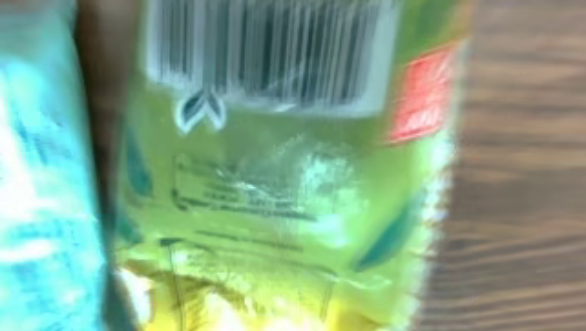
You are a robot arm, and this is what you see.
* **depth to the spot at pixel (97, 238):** 138 millimetres
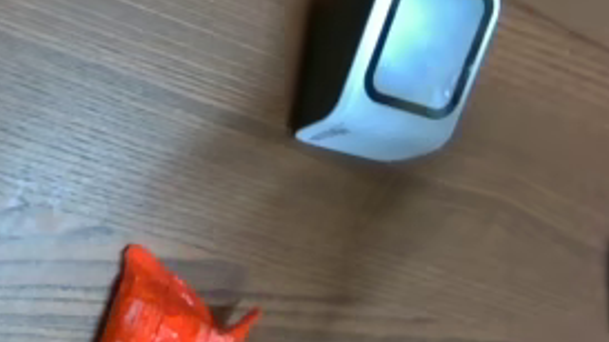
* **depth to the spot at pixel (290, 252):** 493 millimetres
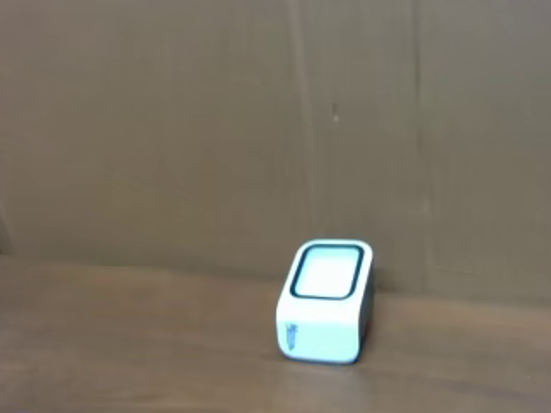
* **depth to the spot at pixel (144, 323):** 716 millimetres
